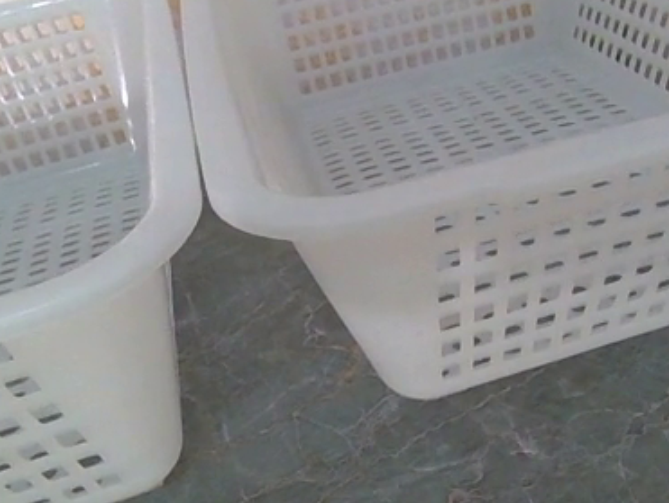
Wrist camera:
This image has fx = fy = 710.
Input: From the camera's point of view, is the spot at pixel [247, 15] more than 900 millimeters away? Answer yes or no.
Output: No.
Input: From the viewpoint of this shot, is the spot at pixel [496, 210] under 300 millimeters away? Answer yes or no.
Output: Yes.
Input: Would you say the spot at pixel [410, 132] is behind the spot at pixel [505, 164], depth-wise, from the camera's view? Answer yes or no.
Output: Yes.
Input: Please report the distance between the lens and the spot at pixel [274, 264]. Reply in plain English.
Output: Approximately 336 millimeters.
